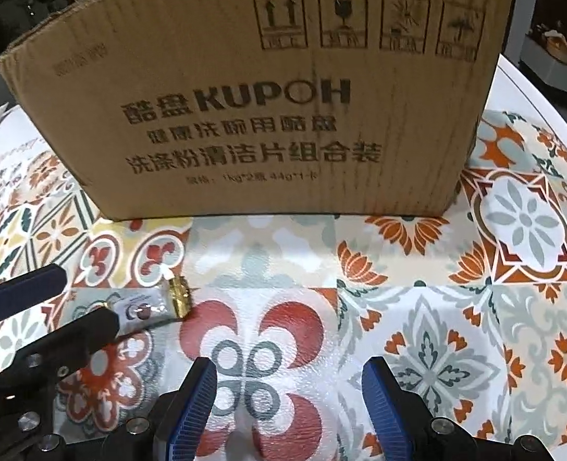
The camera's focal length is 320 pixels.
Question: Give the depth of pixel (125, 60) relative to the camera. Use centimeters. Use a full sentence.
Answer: The depth of pixel (125, 60) is 10.9 centimeters.

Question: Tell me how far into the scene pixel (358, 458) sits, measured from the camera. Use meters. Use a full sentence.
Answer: The distance from the camera to pixel (358, 458) is 0.113 meters.

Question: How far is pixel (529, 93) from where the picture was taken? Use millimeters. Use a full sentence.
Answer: From the viewpoint of this photo, pixel (529, 93) is 276 millimeters away.

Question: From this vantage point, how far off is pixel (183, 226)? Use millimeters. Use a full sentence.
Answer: Along the camera's viewing axis, pixel (183, 226) is 203 millimeters out.

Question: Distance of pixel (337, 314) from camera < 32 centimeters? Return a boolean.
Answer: True

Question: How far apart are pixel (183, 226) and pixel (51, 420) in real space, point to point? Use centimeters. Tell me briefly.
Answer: Straight-line distance, pixel (183, 226) to pixel (51, 420): 14.6 centimeters.

